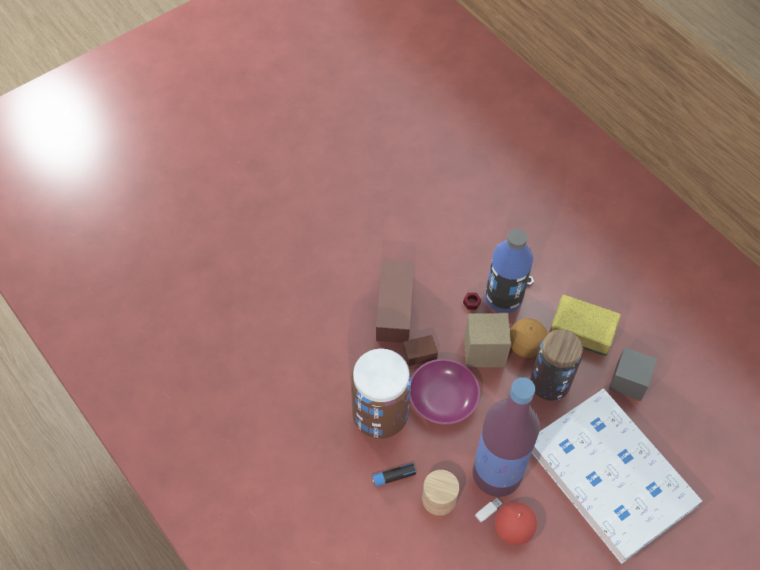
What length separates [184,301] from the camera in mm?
1693

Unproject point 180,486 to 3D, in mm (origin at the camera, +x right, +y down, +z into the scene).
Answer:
(-301, 304, 1525)

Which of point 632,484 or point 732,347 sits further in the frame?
point 732,347

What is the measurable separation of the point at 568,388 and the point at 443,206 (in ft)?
1.36

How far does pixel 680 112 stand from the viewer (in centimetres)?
169.0

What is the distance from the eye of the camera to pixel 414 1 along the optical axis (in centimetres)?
206.3

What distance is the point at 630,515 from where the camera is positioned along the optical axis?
148.0cm

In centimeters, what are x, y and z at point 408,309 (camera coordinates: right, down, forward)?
(4.7, 3.9, 163.5)

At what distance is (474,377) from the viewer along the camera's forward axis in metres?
1.60

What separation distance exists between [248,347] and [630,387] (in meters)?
0.61

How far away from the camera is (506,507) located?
1463 millimetres

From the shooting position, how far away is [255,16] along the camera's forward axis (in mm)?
2038

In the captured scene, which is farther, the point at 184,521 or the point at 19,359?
the point at 19,359

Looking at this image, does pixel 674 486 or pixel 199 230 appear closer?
pixel 674 486

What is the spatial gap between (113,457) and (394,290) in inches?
20.19

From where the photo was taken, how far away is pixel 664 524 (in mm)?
1473

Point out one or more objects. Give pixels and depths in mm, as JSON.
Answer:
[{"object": "sponge", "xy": [587, 323], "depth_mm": 1635}, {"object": "block", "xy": [632, 374], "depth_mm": 1572}]

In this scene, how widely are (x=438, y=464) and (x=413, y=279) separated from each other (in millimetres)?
333
